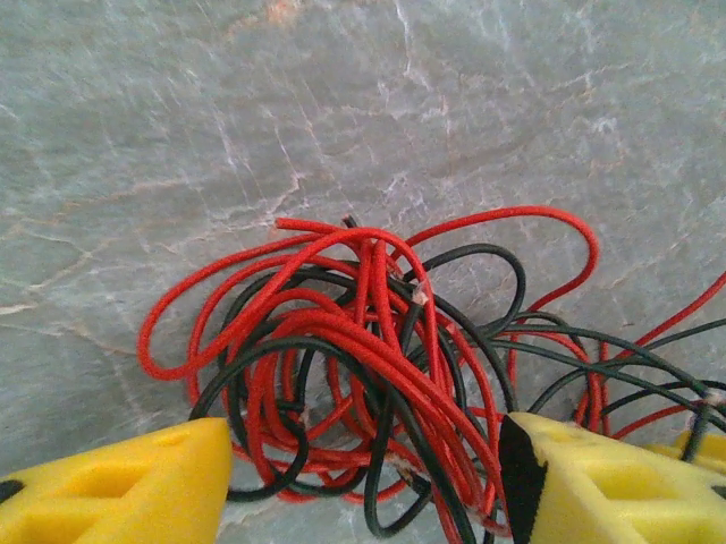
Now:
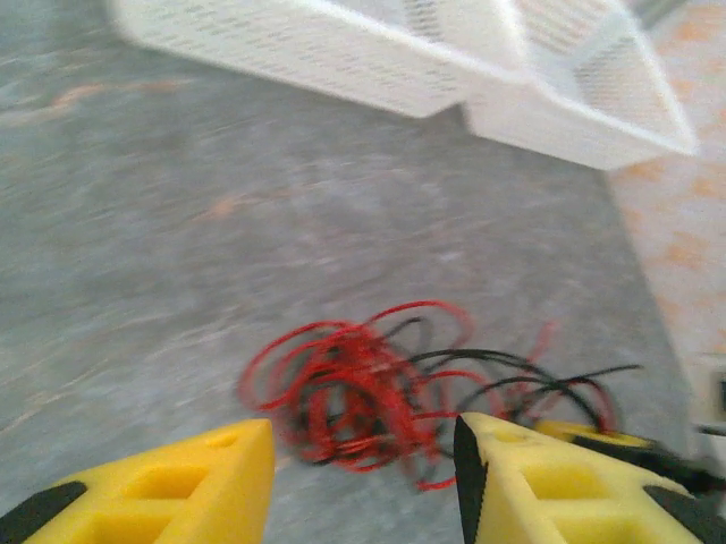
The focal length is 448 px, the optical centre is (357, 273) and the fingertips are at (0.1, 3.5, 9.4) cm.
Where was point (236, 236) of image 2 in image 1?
[303, 59]
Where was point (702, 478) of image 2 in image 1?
out of view
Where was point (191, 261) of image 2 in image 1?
[233, 93]
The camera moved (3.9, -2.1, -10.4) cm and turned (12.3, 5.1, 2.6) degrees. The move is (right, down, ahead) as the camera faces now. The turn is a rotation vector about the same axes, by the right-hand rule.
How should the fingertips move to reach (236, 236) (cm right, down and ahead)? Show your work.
Match in image 1: (303, 59)
Lens distortion: small
With the camera's turn undone = (303, 59) rotated by (-12.3, -5.1, -2.6) degrees = (260, 169)
Shift in y = 169 − 236 = -67 px
Pixels from centre = 169 − 273 = -104 px
Depth = (focal length × move down − pixels from centre × move ahead) ÷ shift = (448 × (-2.1) − (-104) × (-10.4)) ÷ (-67) = (-940.8 − 1081.6) ÷ (-67) = -2022.4 ÷ (-67) = 30.2 cm
Right of the camera = (x − centre x) × depth ÷ focal length = (236 − 357) × 30.2 ÷ 448 = -8.2 cm
Down from the camera = (y − centre y) × depth ÷ focal length = (236 − 273) × 30.2 ÷ 448 = -2.5 cm
Offset = (right, down, depth) − fingertips = (-8.2, -2.5, 30.2) − (0.1, 3.5, 9.4) = (-8.3, -6.0, 20.8) cm
Between the fingers? no
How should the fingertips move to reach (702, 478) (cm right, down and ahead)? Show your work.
Match in image 1: out of view, so can't triangulate
Depth ≈ 22.9 cm
Right of the camera ≈ 17.9 cm
Down from the camera ≈ 10.7 cm
Offset = (right, down, depth) − fingertips = (17.9, 10.7, 22.9) − (0.1, 3.5, 9.4) = (17.8, 7.2, 13.5) cm
Between the fingers? no
